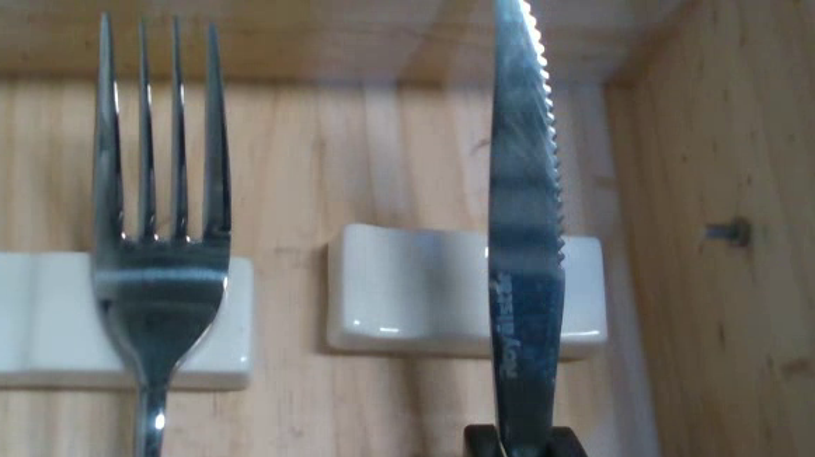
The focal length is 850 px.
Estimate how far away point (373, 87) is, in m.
0.255
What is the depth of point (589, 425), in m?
0.238
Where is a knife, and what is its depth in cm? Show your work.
Position in the image: (523, 267)
Edge pixels: (488, 243), (564, 243)
Apparent span = 564 − 488 = 76 px
Real span ≈ 1.5 cm
Distance from the camera = focal length × real span ÷ apparent span = 850 × 1.5 ÷ 76 = 16.8 cm
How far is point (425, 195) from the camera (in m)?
0.249
